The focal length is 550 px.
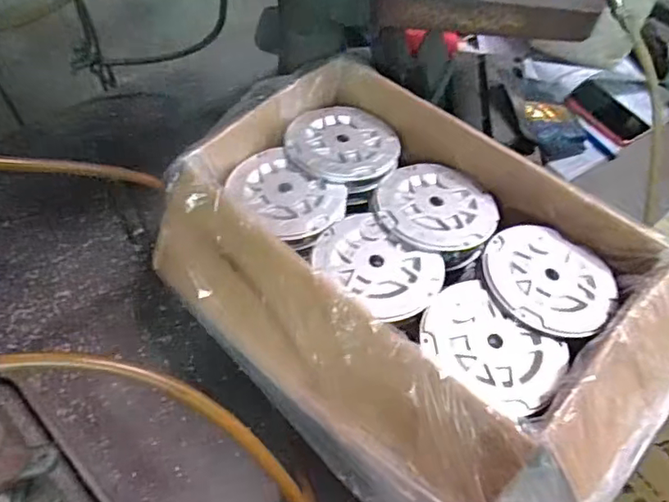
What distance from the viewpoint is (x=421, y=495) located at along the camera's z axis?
48.0 cm

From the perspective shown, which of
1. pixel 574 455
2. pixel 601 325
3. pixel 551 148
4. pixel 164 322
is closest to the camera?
pixel 574 455

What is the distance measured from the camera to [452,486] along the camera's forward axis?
46.4 centimetres

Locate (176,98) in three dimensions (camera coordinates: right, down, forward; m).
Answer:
(-0.290, -0.279, 1.014)

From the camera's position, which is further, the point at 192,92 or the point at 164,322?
the point at 192,92

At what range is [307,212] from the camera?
610mm

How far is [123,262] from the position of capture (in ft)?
2.51

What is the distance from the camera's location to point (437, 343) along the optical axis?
52.3 cm

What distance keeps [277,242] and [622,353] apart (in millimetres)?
329

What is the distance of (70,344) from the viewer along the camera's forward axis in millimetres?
698

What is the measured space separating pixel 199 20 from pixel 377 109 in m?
0.62

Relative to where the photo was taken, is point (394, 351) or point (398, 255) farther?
point (398, 255)

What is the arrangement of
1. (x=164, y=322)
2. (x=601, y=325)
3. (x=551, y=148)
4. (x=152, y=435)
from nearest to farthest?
(x=601, y=325) → (x=152, y=435) → (x=164, y=322) → (x=551, y=148)

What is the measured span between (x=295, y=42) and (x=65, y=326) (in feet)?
1.62

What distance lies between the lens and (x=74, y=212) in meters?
0.82

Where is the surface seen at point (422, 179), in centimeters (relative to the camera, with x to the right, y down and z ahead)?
(10.4, -8.5, 65.3)

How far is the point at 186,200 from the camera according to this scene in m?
0.56

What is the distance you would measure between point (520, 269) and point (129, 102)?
739 millimetres

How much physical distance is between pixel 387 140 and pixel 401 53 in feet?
0.72

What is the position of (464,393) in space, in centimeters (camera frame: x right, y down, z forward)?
(10.6, 11.6, 45.0)

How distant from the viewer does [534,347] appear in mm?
529

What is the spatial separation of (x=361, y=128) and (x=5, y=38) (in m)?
0.70
